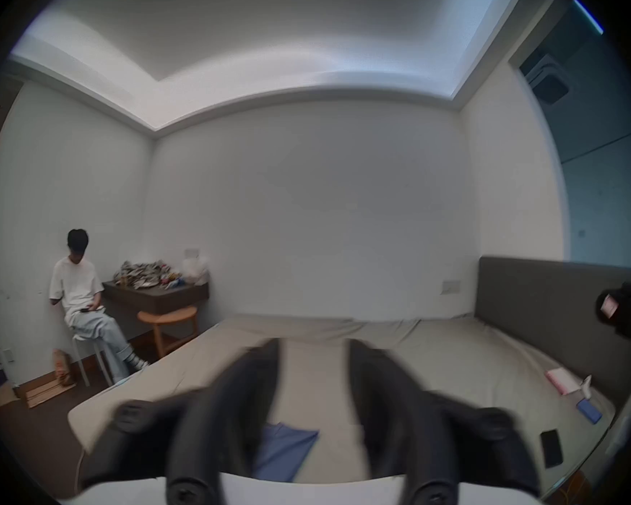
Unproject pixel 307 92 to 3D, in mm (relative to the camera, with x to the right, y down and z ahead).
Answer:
(-70, -1364, 1405)

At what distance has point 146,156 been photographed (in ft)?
5.48

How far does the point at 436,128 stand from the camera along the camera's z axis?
138.7 cm

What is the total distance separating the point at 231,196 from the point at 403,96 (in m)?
1.73

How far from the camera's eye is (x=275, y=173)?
155.4 cm

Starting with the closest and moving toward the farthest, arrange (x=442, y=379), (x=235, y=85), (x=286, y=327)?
(x=442, y=379), (x=286, y=327), (x=235, y=85)

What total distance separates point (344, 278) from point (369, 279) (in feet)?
0.61

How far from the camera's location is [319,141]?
1.51 metres

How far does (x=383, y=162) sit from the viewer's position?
1.45 m

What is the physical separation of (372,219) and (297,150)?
0.81 m

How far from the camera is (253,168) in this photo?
1.58 m

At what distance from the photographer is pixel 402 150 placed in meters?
1.43

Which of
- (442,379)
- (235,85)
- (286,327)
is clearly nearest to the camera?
(442,379)

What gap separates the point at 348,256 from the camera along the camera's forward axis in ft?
4.88

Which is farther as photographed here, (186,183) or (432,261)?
(186,183)

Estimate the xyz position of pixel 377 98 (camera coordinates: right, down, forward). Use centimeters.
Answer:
(54.6, -135.6, 142.0)

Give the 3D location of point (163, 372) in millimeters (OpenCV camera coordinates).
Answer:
(-685, 535, 649)

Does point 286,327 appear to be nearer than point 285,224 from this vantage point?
Yes

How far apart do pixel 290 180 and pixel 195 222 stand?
940 millimetres

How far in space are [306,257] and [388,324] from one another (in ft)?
2.54

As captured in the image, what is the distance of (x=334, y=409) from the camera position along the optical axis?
1.866ft

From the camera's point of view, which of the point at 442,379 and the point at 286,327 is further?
the point at 286,327

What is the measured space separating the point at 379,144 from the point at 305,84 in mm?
862
